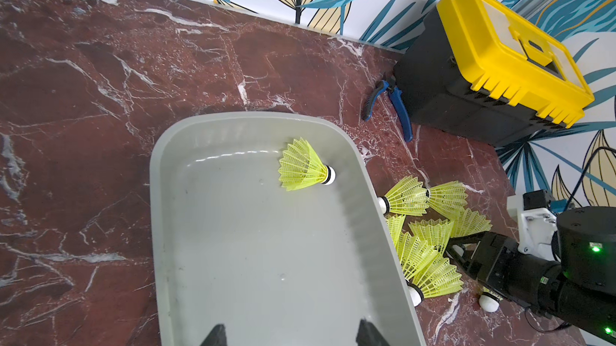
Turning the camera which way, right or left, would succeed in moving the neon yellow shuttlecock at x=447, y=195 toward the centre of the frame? right
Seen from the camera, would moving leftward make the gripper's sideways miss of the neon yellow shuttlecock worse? yes
